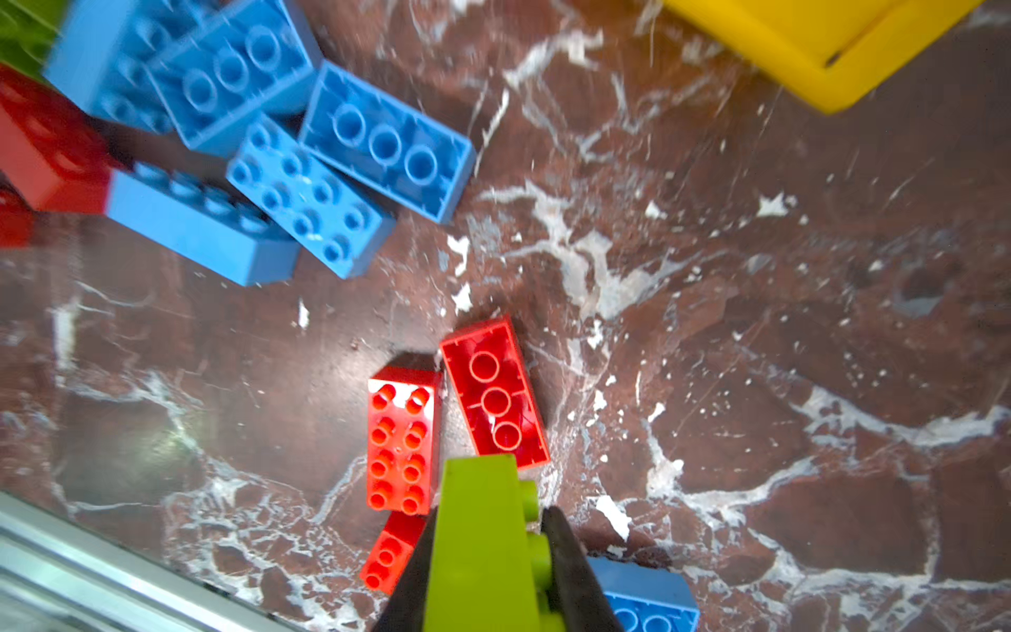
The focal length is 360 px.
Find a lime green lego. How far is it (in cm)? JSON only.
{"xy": [489, 575], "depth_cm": 6.5}
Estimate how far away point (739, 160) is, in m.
0.152
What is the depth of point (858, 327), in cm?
16.1
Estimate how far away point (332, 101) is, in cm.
14.3
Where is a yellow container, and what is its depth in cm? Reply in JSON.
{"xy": [830, 49], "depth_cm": 11.2}
